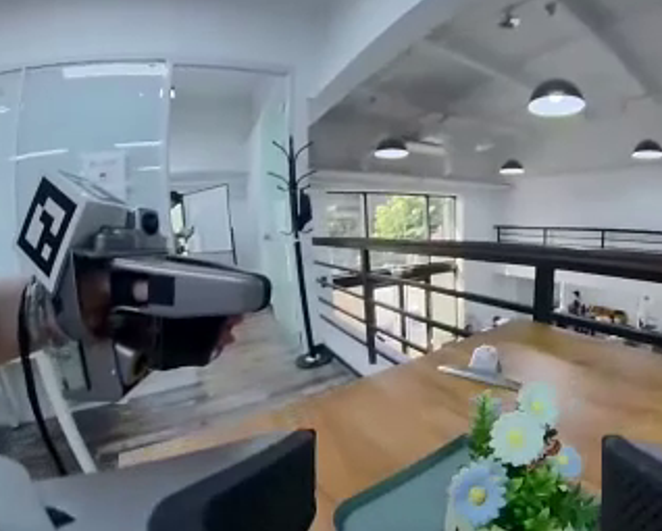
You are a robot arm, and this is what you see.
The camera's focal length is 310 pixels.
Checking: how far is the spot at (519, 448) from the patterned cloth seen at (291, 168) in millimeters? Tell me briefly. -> I can't see the patterned cloth here.
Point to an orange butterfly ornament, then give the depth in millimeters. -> I can't answer that: there isn't an orange butterfly ornament in the photo.
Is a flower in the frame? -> Yes.
